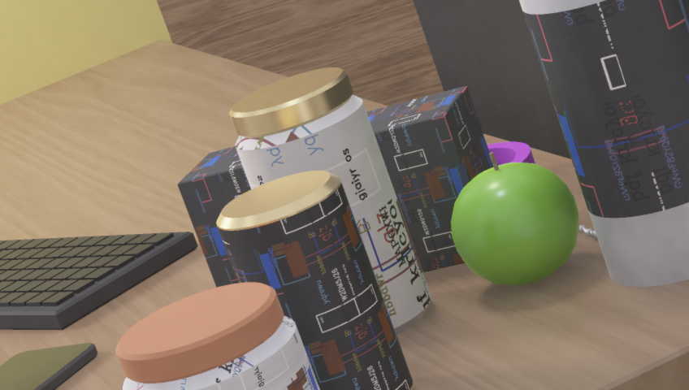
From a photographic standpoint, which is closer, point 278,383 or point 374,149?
point 278,383

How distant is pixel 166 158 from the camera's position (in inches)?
71.92

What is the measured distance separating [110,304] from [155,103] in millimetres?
645

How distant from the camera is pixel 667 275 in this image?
1.120m

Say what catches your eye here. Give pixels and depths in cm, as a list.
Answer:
- jar (217, 344): 96.0 cm

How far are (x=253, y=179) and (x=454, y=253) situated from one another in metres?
0.154

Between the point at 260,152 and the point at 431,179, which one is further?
the point at 431,179

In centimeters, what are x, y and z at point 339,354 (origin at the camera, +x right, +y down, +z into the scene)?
(-0.3, 7.9, 106.1)

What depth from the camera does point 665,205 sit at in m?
1.107

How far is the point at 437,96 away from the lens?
129.2 centimetres

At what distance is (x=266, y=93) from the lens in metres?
1.193

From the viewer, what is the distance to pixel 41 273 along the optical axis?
5.002 feet

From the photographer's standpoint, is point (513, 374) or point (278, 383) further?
point (513, 374)

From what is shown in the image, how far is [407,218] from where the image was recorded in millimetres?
1273

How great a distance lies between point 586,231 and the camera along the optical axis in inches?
48.90

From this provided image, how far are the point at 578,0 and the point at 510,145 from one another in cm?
31.8

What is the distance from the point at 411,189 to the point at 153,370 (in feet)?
1.095

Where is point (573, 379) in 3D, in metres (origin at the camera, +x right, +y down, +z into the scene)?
(0.111, 0.089, 1.042)
